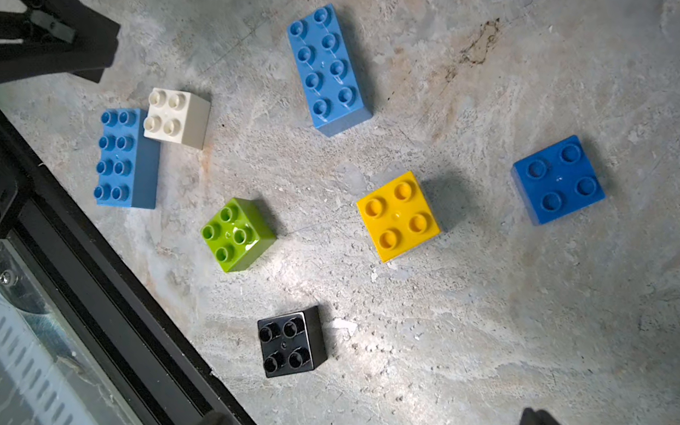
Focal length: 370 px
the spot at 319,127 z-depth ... 8.4 in
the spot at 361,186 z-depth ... 8.7 in
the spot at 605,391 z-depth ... 6.9 in
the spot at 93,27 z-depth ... 7.8 in
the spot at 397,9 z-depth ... 8.5 in
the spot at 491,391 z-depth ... 7.6 in
